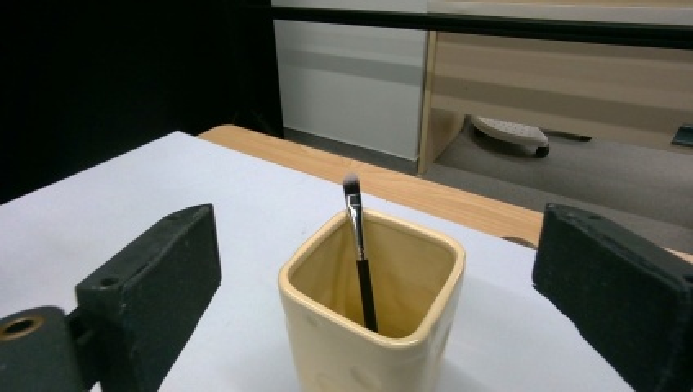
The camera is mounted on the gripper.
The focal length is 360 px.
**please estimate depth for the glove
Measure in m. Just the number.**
not in frame

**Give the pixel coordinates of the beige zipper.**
not in frame

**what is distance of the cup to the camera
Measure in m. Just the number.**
0.158

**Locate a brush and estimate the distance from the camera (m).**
(360, 252), 0.215 metres

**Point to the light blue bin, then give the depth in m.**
light blue bin not visible

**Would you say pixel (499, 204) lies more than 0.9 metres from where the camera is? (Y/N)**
N

